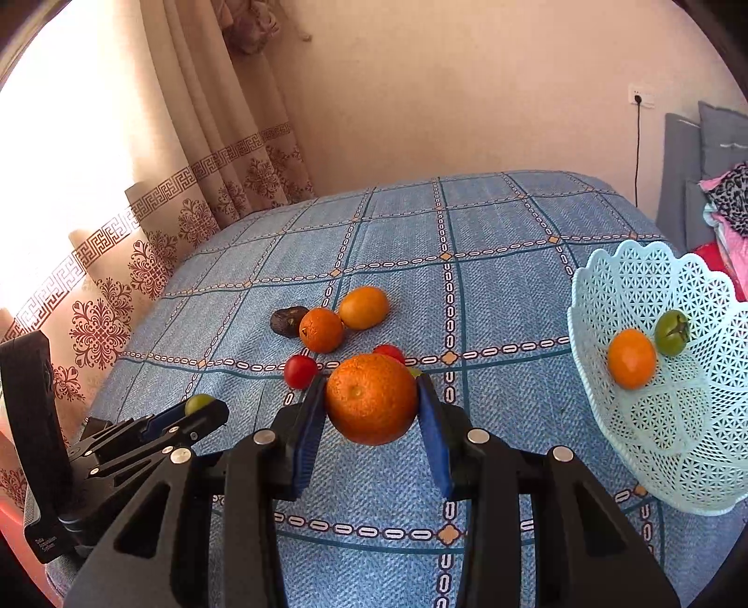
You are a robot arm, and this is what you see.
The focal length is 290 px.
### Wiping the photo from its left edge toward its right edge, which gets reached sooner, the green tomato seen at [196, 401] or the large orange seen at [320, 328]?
The green tomato

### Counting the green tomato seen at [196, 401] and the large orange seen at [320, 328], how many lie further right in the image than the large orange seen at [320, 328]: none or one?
None

